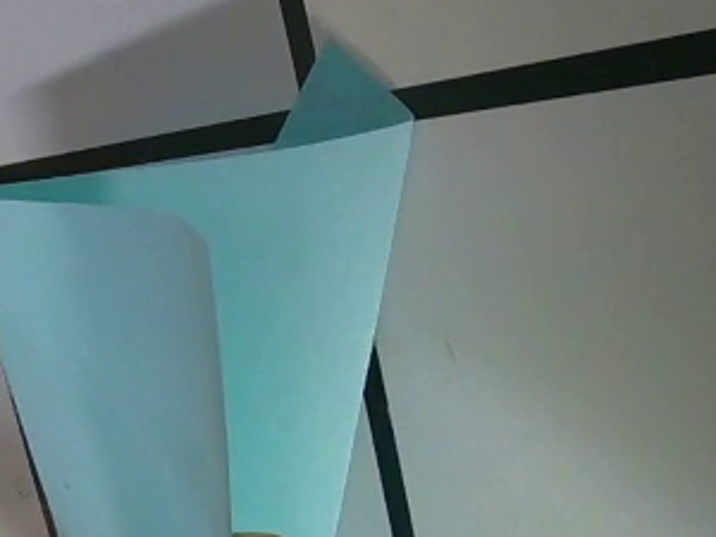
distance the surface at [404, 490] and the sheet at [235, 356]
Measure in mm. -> around 29 millimetres
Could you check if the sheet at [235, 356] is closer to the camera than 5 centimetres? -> no
